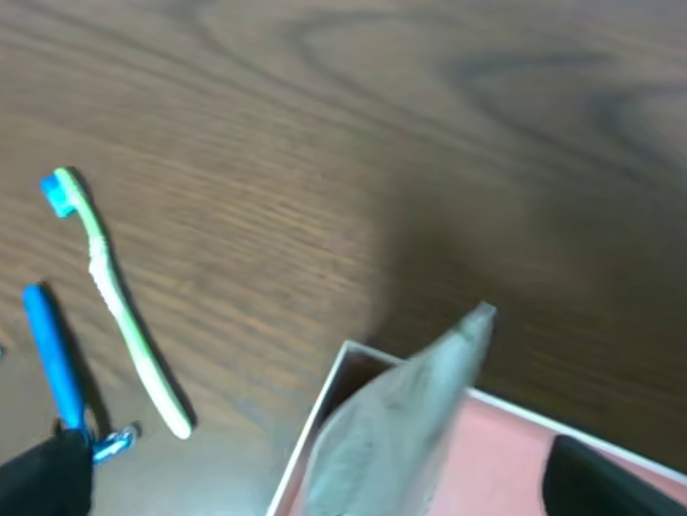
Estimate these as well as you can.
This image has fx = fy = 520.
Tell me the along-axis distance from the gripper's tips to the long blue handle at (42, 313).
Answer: approximately 192 millimeters
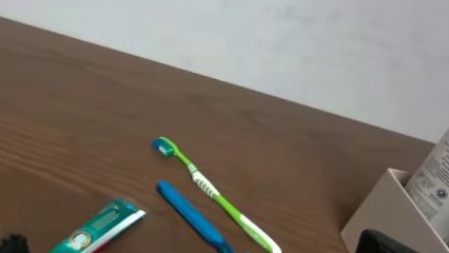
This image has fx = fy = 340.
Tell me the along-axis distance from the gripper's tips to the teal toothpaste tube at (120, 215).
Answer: approximately 160 millimeters
